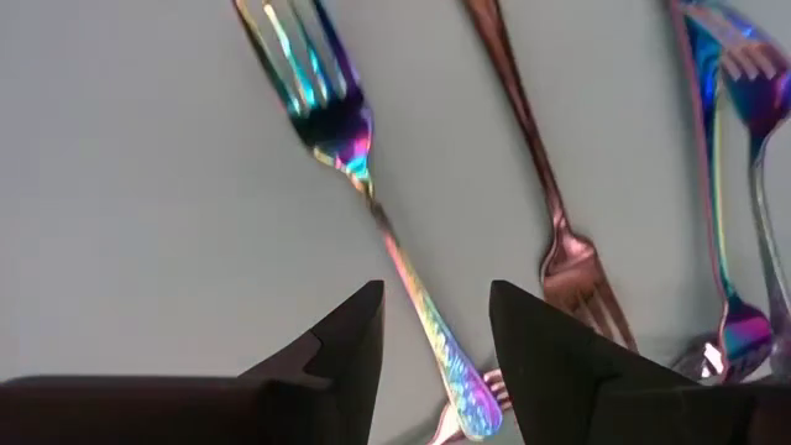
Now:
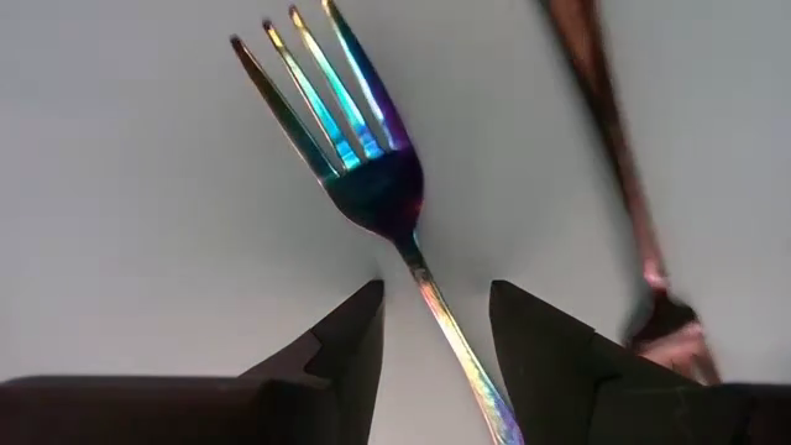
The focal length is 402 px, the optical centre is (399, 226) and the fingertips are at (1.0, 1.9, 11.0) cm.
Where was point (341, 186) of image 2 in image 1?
[307, 125]
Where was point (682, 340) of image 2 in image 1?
[585, 269]
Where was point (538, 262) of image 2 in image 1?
[466, 197]
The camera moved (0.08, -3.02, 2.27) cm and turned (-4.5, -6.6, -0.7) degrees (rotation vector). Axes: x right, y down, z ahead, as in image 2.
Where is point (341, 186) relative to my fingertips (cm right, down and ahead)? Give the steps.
Same point in image 1: (307, 125)
Lens distortion: small
Corrected for the turn = (307, 125) rotated by (4.5, 6.6, 0.7) degrees = (355, 92)
Parallax in y = 92 - 186 = -94 px
Pixels from centre = 92 - 226 = -134 px
Depth = (focal length * move down - pixels from centre * move ahead) / parallax = (402 * (-3.02) - (-134) * 2.27) / (-94) = (-1214.04 - (-304.18)) / (-94) = -909.86 / (-94) = 9.7 cm
Right of the camera = (x - centre x) * depth / focal length = (341 - 399) * 9.7 / 402 = -1.4 cm
Down from the camera = (y - centre y) * depth / focal length = (186 - 226) * 9.7 / 402 = -1.0 cm
Offset = (right, down, depth) - fingertips = (-1.4, -1.0, 9.7) - (1.0, 1.9, 11.0) = (-2.4, -2.9, -1.3) cm
If I closed now, would that point be between the fingertips? no
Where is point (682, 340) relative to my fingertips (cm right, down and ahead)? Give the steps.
Same point in image 1: (585, 269)
Lens distortion: small
Corrected for the turn = (585, 269) rotated by (4.5, 6.6, 0.7) degrees = (643, 242)
Parallax in y = 242 - 340 = -98 px
Pixels from centre = 242 - 226 = 16 px
Depth = (focal length * move down - pixels from centre * move ahead) / parallax = (402 * (-3.02) - 16 * 2.27) / (-98) = (-1214.04 - 36.32) / (-98) = -1250.36 / (-98) = 12.8 cm
Right of the camera ≈ 9.2 cm
Down from the camera ≈ 3.7 cm
Offset = (right, down, depth) - fingertips = (9.2, 3.7, 12.8) - (1.0, 1.9, 11.0) = (8.2, 1.8, 1.8) cm
If I closed now, would that point be between the fingertips? no
